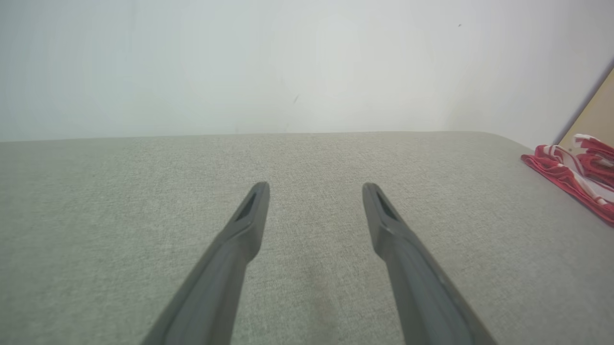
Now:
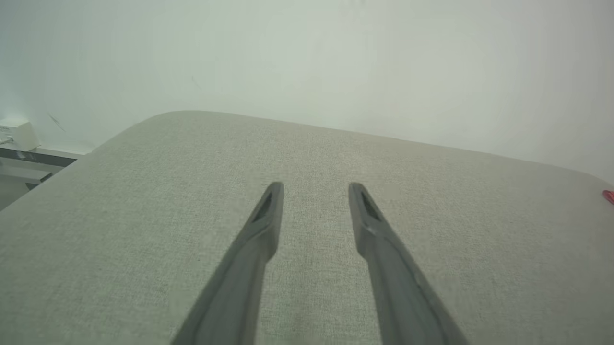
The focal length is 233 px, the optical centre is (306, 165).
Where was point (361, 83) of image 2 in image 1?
[224, 60]
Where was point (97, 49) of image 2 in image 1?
out of view
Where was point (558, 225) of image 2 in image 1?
[513, 242]
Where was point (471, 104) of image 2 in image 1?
[368, 74]
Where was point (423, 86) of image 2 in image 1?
[309, 57]
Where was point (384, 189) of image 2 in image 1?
hidden
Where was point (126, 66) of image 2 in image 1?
out of view
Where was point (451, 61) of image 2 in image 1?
[336, 19]
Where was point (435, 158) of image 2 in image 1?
[333, 163]
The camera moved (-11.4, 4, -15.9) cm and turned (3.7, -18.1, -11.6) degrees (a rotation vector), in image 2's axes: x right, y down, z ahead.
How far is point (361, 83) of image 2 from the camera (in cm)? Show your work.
Same point in image 1: (224, 60)
Lens distortion: small
Without the rotation = (224, 60) rotated by (-3.7, 18.1, 11.6) degrees = (321, 76)
Parallax in x = 321 - 361 = -40 px
Pixels from centre = 321 - 306 = 15 px
Depth = (focal length * move right - pixels from centre * move ahead) / parallax = (233 * (-11.4) - 15 * (-15.9)) / (-40) = (-2656.2 - (-238.5)) / (-40) = -2417.7 / (-40) = 60.4 cm
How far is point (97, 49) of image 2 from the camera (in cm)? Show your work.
Same point in image 1: out of view, so can't triangulate
Depth: about 57.7 cm
